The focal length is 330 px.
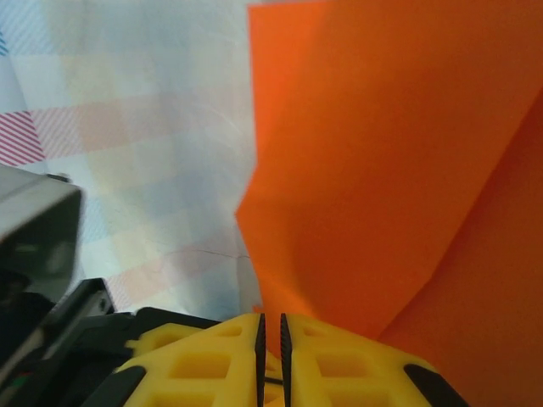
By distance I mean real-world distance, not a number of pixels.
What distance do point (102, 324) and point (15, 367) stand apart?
0.03 m

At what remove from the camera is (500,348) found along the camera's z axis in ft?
0.20

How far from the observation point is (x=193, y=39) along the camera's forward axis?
11.0 cm

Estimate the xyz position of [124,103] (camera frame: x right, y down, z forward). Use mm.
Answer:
(-77, -55, 178)

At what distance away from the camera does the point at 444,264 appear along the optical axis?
6.4cm

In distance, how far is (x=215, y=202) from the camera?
0.13 meters

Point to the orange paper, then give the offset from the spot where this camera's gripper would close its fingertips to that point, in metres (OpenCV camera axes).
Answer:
[399,170], offset (0.024, -0.042, -0.027)

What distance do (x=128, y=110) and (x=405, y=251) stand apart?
0.525 feet

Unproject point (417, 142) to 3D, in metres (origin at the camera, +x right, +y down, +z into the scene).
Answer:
(0.028, -0.012, 0.062)

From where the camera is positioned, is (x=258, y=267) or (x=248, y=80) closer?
(x=248, y=80)

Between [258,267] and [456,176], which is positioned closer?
[456,176]

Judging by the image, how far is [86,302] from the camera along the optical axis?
0.14m

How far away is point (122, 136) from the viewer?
0.20 m

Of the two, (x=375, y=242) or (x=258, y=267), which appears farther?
(x=258, y=267)

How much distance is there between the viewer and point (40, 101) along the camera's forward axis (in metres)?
0.41

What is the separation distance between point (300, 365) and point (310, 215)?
37 millimetres

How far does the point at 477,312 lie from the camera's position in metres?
0.06

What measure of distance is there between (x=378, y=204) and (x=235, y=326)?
0.04 metres
